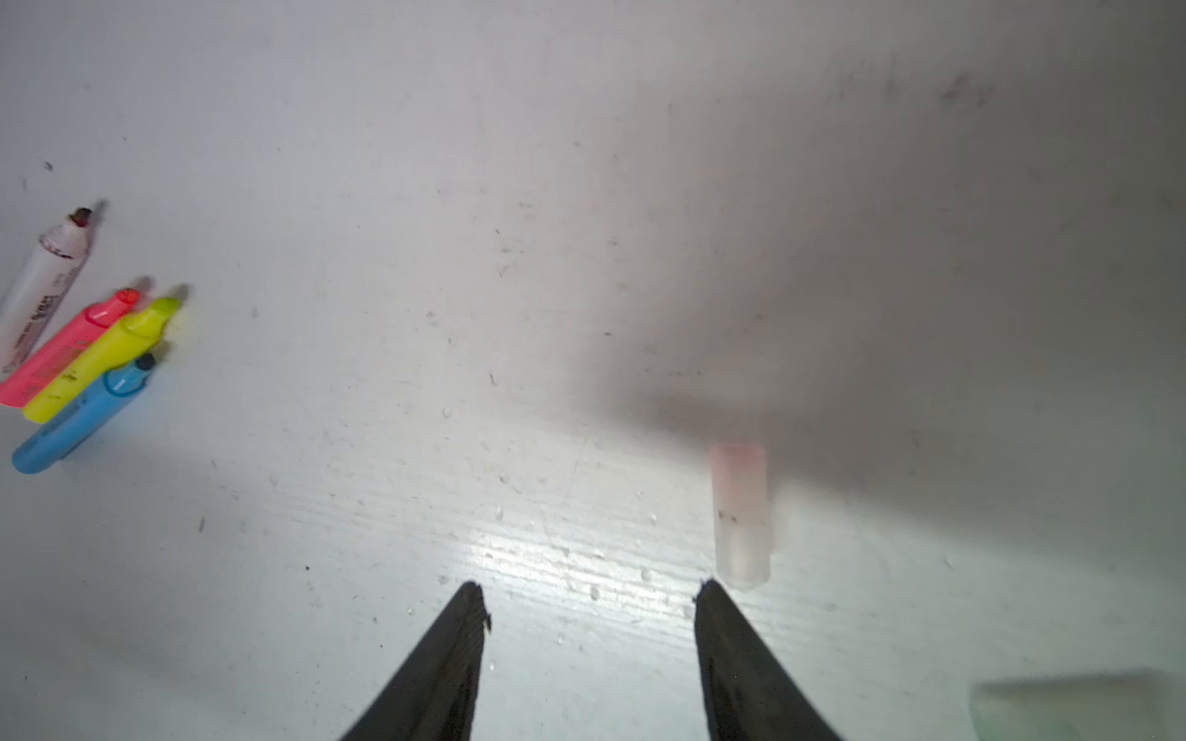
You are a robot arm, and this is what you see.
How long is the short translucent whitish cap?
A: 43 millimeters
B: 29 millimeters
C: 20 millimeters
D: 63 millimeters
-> A
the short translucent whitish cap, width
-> 16 millimeters
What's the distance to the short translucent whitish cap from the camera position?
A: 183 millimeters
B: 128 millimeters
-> B
